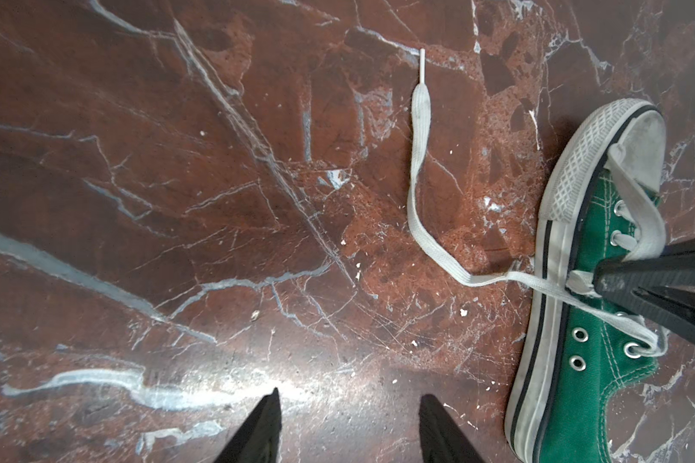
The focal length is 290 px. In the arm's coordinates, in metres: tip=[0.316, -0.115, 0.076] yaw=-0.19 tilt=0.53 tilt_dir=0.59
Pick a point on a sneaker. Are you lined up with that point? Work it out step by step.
Sneaker: pixel (591, 347)
Going straight down, the gripper lands at: (297, 334)
Gap right in the image: about 0.179 m
Gap up in the image: about -0.019 m
Image right, in the arm's axes = (cos(yaw), sin(yaw)) = (cos(-0.19), sin(-0.19)) = (0.982, -0.189)
Image up, in the arm's axes = (-sin(yaw), cos(yaw)) = (0.189, 0.982)
Move = gap right * image right + gap up * image up = 0.179 * (0.982, -0.189) + (-0.019) * (0.189, 0.982) = (0.172, -0.052) m
New position = tip + move = (0.316, -0.115) + (0.172, -0.052) = (0.488, -0.167) m
Length of the move = sqrt(0.172^2 + (-0.052)^2) = 0.180 m
Lined up (within 0.02 m)? 0.180 >= 0.02, so no
